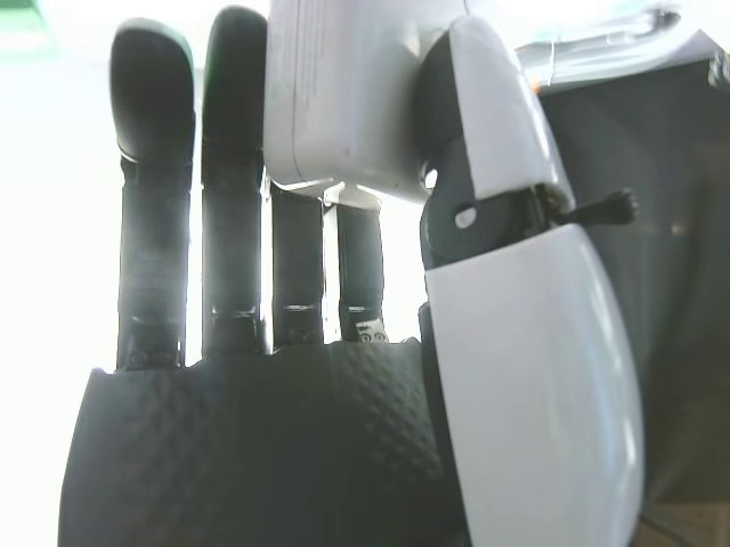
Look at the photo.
depth at the surface at column 668, row 323 (millimetres): 696
estimated depth of the surface at column 573, row 154 (millimetres): 644
distance camera to the surface at column 640, row 253 (millimetres): 670
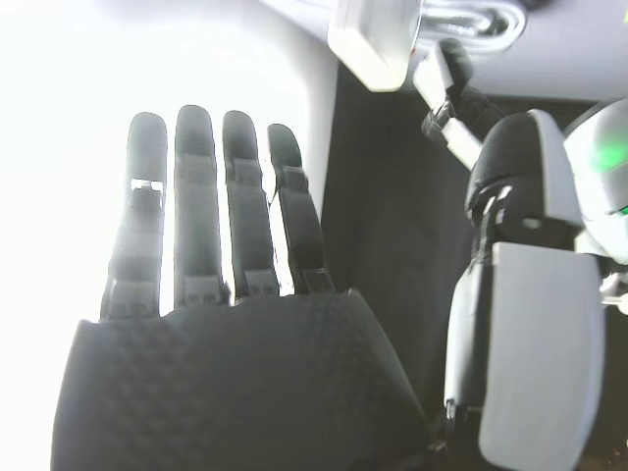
depth at the surface at column 397, row 211 (millimetres): 811
estimated depth of the surface at column 490, row 25 (millimetres): 286
distance camera to the surface at column 441, row 307 (millimetres): 840
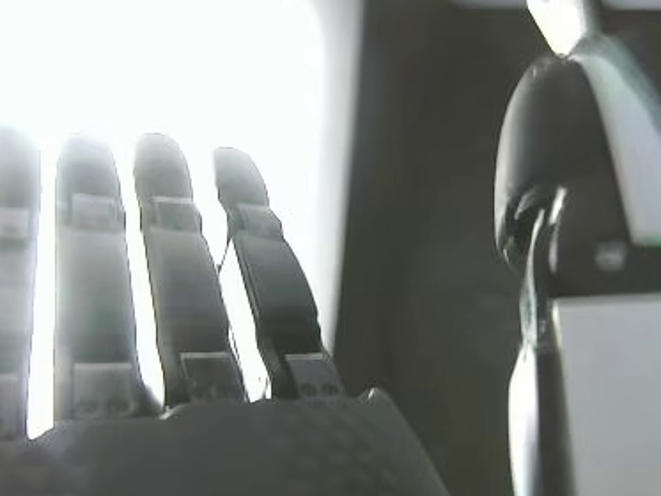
depth at the surface at column 491, row 300 (millimetres): 930
estimated depth of the surface at column 435, row 434 (millimetres): 973
distance camera to the surface at column 520, row 7 (millimetres): 827
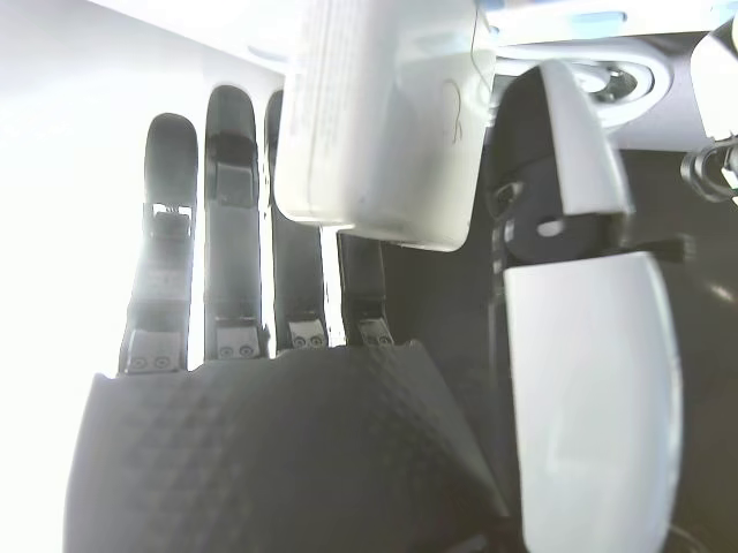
depth at the surface at column 611, row 65 (millimetres): 173
estimated depth of the surface at column 669, row 197 (millimetres): 551
distance camera to the surface at column 645, row 205 (millimetres): 562
